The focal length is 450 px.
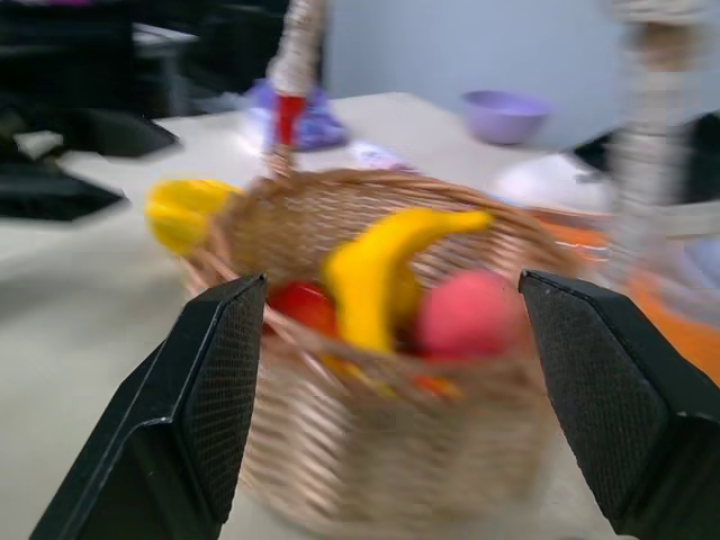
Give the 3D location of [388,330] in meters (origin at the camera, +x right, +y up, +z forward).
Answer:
(0.019, -0.033, 0.240)

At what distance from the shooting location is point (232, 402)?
74 millimetres

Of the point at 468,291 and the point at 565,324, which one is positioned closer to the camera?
the point at 565,324

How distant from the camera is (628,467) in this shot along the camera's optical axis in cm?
6.4

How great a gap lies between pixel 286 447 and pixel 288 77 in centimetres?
17.9

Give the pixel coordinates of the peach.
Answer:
(467, 316)

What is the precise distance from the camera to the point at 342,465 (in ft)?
0.572

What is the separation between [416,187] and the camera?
0.295 meters

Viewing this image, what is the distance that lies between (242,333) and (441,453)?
0.122 metres

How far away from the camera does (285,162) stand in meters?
0.267

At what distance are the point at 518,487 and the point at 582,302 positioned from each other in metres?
0.171

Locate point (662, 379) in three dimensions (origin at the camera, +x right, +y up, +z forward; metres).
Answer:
(0.042, -0.015, 0.060)

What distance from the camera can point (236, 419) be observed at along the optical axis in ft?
0.252

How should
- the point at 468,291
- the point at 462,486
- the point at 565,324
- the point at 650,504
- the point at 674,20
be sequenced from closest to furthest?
the point at 650,504 → the point at 565,324 → the point at 674,20 → the point at 462,486 → the point at 468,291

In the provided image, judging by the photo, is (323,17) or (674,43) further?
(323,17)

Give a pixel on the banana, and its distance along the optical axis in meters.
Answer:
(376,263), 0.242 meters

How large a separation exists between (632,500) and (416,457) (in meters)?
0.117

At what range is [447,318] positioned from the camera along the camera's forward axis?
0.248m

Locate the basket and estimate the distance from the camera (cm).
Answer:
[371, 450], 16.9 cm

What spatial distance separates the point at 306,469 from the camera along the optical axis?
0.180 metres
